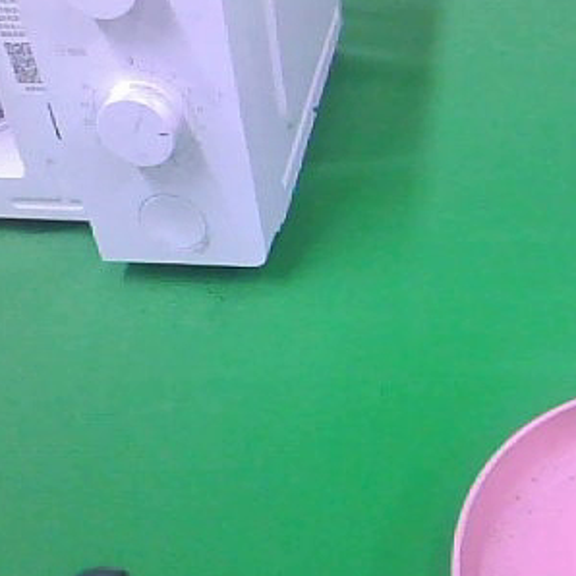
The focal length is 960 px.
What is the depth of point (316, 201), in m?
0.589
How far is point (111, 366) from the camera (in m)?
0.500
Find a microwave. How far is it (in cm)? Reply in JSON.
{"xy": [134, 99], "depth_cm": 44.1}
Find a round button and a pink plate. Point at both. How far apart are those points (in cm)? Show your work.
Round button: pixel (172, 219), depth ≈ 50.3 cm
Pink plate: pixel (559, 524), depth ≈ 41.7 cm
Offset in the image plane ≈ 23.9 cm
Depth offset = 50.3 − 41.7 = 8.6 cm
Straight-line distance = √(offset in the image plane² + depth offset²) = √(23.9² + 8.6²) = 25.4 cm
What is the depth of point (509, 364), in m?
0.490
